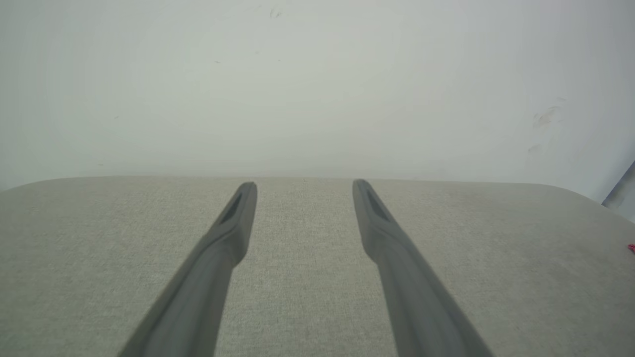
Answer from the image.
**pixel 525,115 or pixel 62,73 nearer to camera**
pixel 62,73

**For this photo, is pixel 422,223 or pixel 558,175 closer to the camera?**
pixel 422,223

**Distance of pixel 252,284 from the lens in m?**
0.225m

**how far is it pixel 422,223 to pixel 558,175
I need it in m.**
0.759m

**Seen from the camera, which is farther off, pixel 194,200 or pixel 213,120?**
pixel 213,120

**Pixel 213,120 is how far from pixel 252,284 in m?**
0.393m

